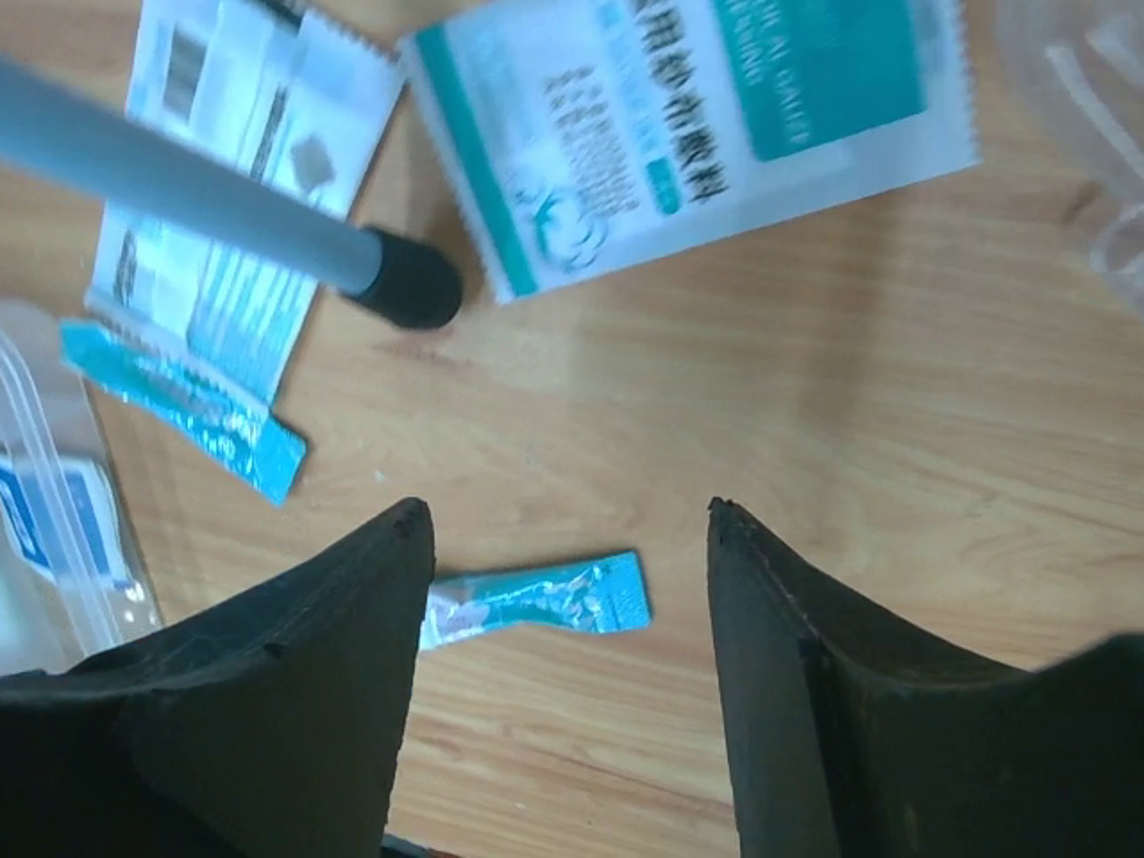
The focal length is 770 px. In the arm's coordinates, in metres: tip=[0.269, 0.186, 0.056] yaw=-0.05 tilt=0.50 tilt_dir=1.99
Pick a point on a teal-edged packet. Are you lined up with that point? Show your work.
Teal-edged packet: pixel (206, 406)
Spot straight below the gripper: (612, 424)
Error right in the image ≈ -0.116 m
Error up in the image ≈ -0.005 m, ignoring height (the point only appears above the landing spot because of the viewpoint)
Image right, in the arm's axes = (cos(yaw), sin(yaw)) = (cos(-0.05), sin(-0.05)) = (0.999, -0.050)
Image up, in the arm's axes = (-sin(yaw), cos(yaw)) = (0.050, 0.999)
Move = error right · image right + error up · image up = -0.116 · (0.999, -0.050) + (-0.005) · (0.050, 0.999) = (-0.116, 0.001) m
New position = tip + move = (0.269, 0.186) + (-0.116, 0.001) = (0.153, 0.187) m
Length of the move = √((-0.116)² + 0.001²) = 0.116 m
Lined up (within 0.02 m)? 0.116 ≥ 0.02, so no
